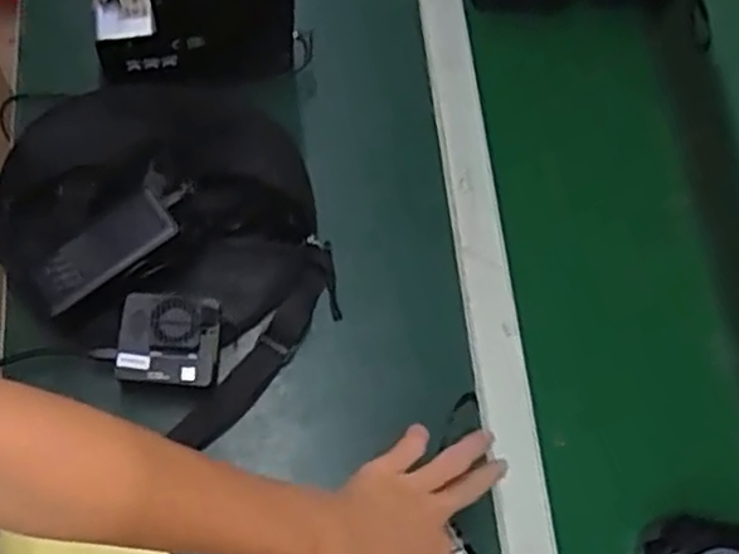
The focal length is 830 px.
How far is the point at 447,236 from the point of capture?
0.737 metres

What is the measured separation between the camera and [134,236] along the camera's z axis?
657 millimetres

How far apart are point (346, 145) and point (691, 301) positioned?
383mm

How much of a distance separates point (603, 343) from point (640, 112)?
0.234 meters

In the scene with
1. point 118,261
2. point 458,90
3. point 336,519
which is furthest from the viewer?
point 458,90

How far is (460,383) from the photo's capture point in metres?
0.685

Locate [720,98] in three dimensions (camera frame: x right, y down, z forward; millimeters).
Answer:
(313, -159, 827)

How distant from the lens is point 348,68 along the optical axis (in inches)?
30.57

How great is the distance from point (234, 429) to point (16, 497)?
0.298 m

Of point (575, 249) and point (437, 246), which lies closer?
point (437, 246)

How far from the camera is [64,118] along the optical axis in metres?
0.716

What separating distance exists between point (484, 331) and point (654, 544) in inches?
7.98

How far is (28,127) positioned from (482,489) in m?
0.487

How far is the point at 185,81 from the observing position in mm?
752

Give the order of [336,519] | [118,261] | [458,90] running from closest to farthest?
[336,519] < [118,261] < [458,90]

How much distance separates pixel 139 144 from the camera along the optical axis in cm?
69.9

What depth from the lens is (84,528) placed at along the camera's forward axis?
0.389 meters

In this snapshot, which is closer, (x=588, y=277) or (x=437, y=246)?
(x=437, y=246)

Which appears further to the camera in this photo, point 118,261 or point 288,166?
point 288,166

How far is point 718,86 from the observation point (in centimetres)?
82.4

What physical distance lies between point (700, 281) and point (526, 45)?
287 mm

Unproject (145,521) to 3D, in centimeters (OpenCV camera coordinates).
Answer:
(-11.4, 12.5, 40.1)

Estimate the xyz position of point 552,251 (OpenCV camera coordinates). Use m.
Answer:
(0.184, -0.025, 0.907)
